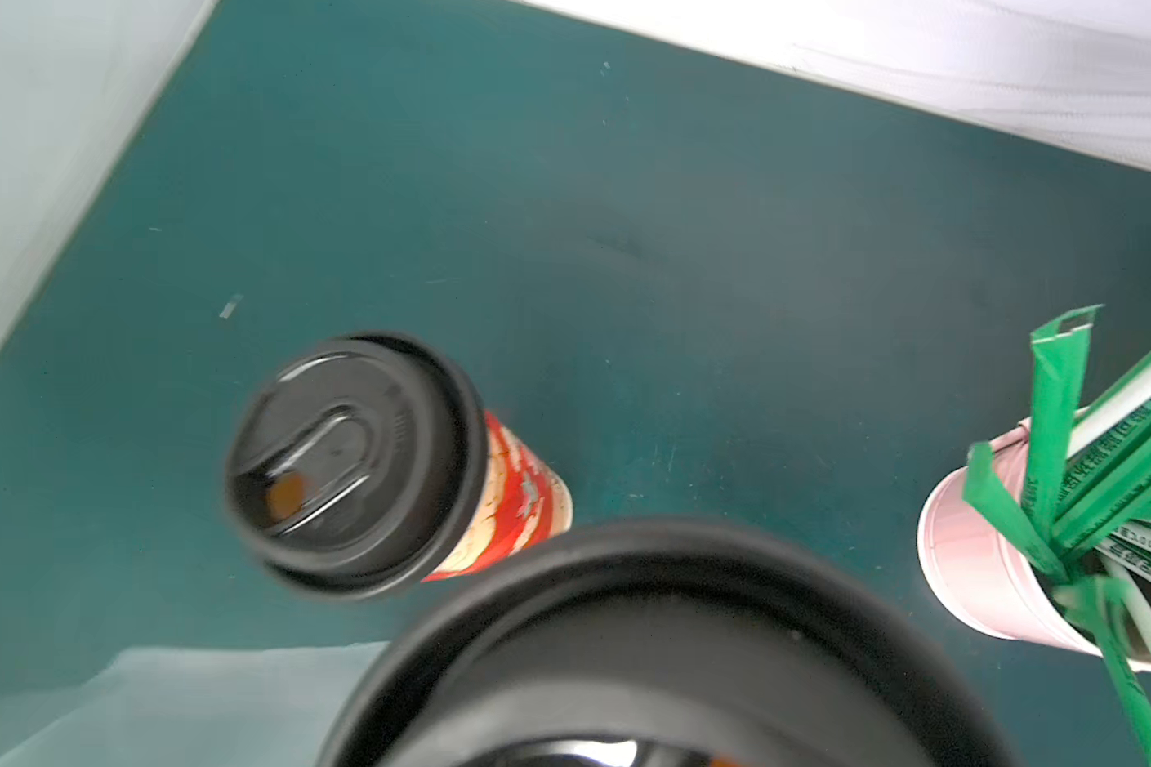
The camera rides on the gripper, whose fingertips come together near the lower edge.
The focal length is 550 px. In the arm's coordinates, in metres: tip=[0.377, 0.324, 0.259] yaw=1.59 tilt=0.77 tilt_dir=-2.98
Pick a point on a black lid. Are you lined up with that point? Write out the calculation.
Black lid: pixel (359, 448)
Where the gripper would land if lowered straight down: (695, 665)
Gap right in the image ~ -0.098 m
Gap up in the image ~ 0.070 m
Image right, in the arm's axes = (cos(yaw), sin(yaw)) = (cos(1.59), sin(1.59)) = (-0.019, 1.000)
Image up, in the arm's axes = (-sin(yaw), cos(yaw)) = (-1.000, -0.019)
Move = gap right * image right + gap up * image up = -0.098 * (-0.019, 1.000) + 0.070 * (-1.000, -0.019) = (-0.068, -0.099) m
Target = tip + move = (0.377, 0.324) + (-0.068, -0.099) = (0.309, 0.225) m
Length of the move = sqrt((-0.068)**2 + (-0.099)**2) = 0.120 m
Lined up (within 0.02 m)? 0.120 >= 0.02, so no
